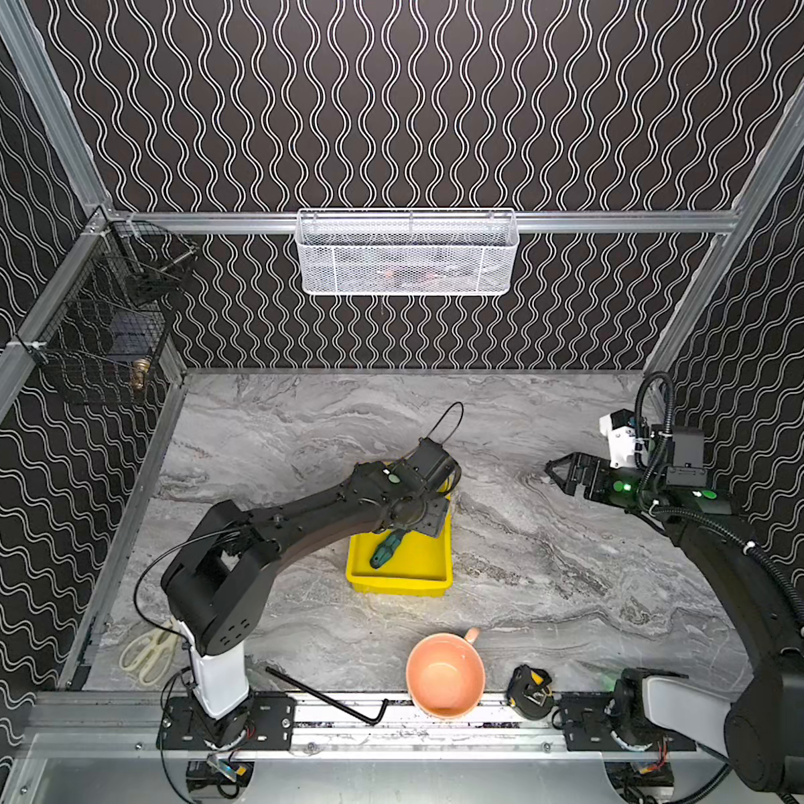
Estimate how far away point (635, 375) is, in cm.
123.2
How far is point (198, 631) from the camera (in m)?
0.474
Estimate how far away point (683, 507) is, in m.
0.583
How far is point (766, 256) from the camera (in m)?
0.900
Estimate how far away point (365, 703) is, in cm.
79.1
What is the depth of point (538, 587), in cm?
89.8
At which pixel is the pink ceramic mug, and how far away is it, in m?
(445, 673), 0.802 m
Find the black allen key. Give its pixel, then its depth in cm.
(374, 721), 76.3 cm
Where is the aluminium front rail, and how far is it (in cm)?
(729, 728), 46.7 cm
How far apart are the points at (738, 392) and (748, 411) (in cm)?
5.2
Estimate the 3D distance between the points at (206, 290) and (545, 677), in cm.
100.0
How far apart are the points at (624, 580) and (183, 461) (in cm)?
90.6
